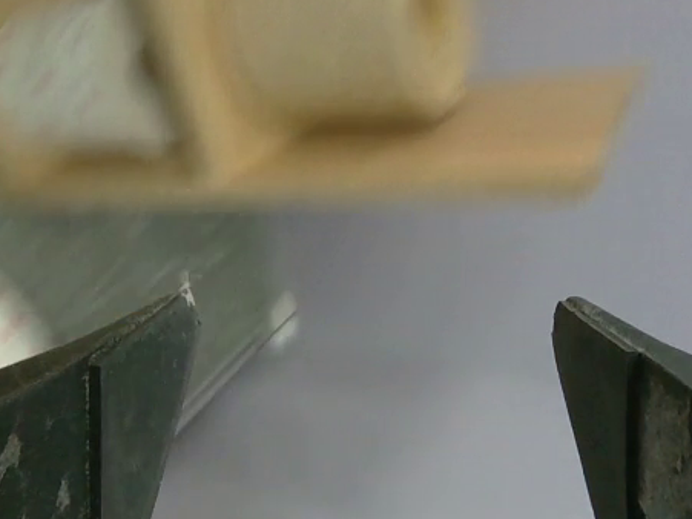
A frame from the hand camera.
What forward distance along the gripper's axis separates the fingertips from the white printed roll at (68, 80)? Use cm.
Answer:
24.2
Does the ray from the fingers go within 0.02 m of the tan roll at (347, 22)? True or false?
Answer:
False.
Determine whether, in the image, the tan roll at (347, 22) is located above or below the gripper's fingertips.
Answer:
Above.
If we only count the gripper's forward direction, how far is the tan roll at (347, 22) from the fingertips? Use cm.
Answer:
19.4
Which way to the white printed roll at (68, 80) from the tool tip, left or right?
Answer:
left
